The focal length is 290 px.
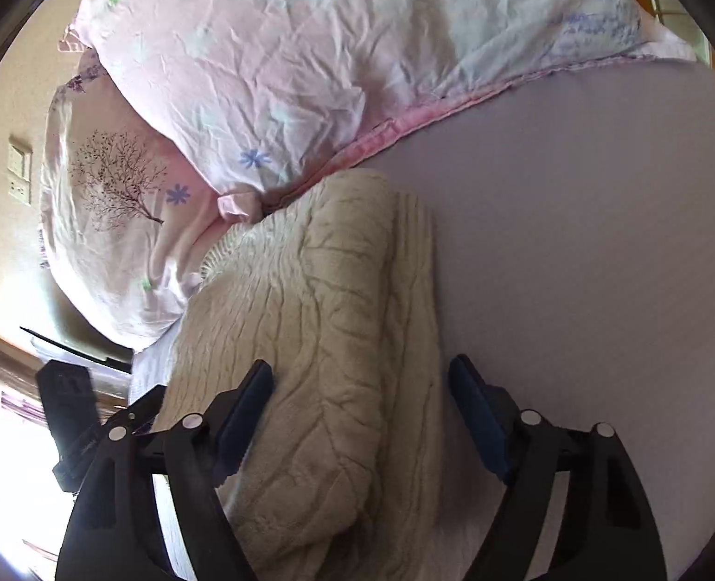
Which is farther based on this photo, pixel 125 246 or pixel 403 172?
pixel 125 246

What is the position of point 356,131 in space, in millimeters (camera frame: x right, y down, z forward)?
(-1, -121, 195)

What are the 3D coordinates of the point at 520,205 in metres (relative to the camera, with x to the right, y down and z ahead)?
(0.086, -0.045, 0.129)

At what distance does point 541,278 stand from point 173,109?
0.254m

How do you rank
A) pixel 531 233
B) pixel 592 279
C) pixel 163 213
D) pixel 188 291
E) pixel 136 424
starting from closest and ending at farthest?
1. pixel 592 279
2. pixel 531 233
3. pixel 136 424
4. pixel 163 213
5. pixel 188 291

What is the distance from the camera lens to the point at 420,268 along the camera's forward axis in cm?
14.3

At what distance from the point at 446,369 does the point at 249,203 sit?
0.719ft

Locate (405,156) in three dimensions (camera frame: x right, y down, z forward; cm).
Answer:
(3.6, -9.9, 19.4)

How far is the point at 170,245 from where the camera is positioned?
0.276 m

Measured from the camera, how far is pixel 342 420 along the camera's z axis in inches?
3.62

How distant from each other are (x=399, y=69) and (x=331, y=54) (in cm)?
4.4

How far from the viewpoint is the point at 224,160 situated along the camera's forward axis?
195 millimetres

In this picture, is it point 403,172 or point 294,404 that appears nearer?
point 294,404

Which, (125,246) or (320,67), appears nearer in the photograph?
(320,67)

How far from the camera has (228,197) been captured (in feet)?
0.800

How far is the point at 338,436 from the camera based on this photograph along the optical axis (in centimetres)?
8.9

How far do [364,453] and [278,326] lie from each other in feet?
0.226

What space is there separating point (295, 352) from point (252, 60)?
0.163 metres

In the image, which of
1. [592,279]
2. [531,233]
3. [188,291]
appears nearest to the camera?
[592,279]

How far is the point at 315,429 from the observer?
0.092 m

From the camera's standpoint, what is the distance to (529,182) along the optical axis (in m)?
0.128

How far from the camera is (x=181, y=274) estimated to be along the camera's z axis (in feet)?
0.946

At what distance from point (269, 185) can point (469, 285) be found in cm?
18.8
